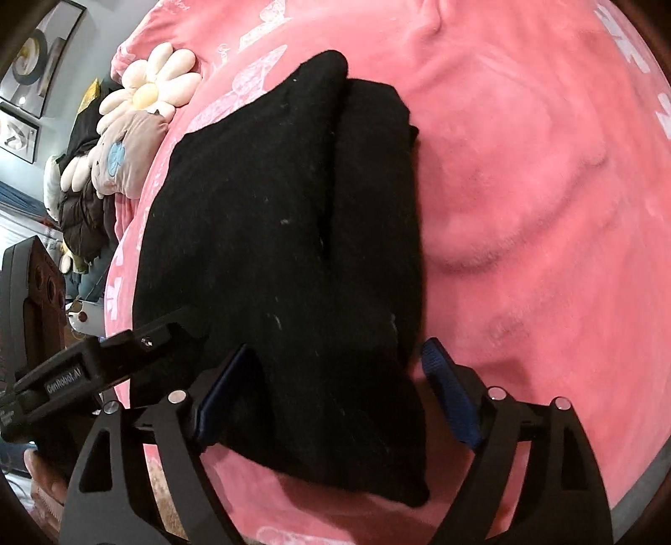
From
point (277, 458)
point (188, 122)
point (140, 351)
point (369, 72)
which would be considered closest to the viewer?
point (140, 351)

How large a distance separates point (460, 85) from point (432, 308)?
0.168 metres

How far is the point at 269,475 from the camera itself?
4.95 inches

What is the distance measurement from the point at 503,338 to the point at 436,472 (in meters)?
0.072

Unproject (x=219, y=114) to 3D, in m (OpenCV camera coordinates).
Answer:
(-0.154, -0.210, 0.271)

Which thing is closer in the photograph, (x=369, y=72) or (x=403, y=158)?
(x=403, y=158)

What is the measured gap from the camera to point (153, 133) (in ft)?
1.657

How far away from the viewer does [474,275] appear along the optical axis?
10.4 cm

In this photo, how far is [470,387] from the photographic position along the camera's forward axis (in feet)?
0.236

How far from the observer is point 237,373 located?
92 millimetres

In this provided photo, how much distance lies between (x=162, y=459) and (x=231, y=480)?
0.157 metres

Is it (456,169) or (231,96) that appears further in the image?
(231,96)

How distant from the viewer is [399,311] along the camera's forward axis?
10.5cm

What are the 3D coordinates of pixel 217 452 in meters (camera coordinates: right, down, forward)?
(-0.092, 0.142, 0.150)

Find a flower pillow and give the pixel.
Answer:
[147,90]

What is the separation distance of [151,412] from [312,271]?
89mm

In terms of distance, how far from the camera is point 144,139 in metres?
0.494

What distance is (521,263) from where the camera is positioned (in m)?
0.096
